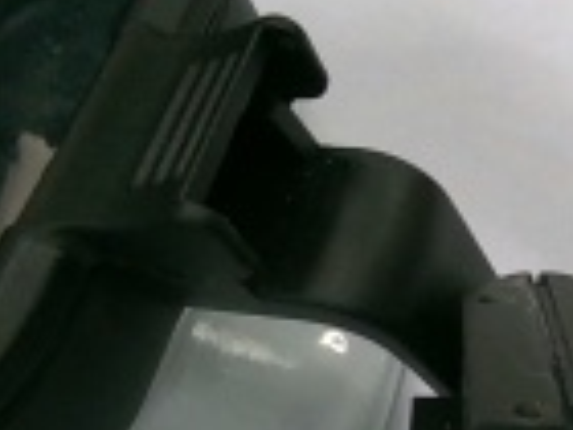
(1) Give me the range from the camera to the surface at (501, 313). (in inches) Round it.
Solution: 4
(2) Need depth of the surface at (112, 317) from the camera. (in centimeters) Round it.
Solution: 10
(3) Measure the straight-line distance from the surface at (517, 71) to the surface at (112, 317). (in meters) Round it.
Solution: 0.12
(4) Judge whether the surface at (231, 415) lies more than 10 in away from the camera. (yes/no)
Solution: no
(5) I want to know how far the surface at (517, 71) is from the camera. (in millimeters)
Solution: 192
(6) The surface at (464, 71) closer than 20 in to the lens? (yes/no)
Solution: yes
